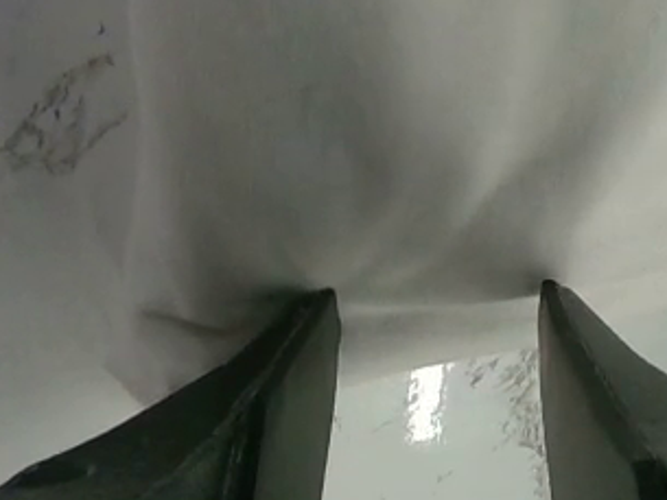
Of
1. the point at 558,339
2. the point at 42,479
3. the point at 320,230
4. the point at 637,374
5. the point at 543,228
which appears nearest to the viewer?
the point at 42,479

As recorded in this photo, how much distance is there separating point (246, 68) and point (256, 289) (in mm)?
40

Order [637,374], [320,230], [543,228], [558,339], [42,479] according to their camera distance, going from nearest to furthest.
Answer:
[42,479] < [637,374] < [558,339] < [320,230] < [543,228]

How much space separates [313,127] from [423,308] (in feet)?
0.169

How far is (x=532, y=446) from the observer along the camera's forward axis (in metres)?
0.223

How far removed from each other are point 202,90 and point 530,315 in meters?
0.096

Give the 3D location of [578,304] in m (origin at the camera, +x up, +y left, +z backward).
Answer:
(-0.008, -0.037, -0.128)

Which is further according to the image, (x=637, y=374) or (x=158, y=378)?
(x=158, y=378)

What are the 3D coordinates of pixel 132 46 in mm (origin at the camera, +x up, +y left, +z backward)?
(28, 27, -118)

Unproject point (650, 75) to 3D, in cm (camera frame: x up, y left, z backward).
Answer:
(3.4, -6.2, -16.1)

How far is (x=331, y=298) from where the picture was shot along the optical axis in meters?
0.143

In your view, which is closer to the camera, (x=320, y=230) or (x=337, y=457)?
(x=320, y=230)

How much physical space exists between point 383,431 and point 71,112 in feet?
0.336

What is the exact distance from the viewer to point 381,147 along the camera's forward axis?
0.143 meters

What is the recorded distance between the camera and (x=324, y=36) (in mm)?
129

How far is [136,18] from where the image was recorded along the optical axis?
0.117 metres

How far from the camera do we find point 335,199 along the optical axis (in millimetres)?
146

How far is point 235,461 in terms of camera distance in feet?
0.278

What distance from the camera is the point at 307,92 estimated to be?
13.3 centimetres

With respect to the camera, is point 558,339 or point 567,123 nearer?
point 558,339

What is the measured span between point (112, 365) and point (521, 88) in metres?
0.084

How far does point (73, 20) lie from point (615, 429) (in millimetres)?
83

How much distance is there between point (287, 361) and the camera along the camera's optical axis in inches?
4.33
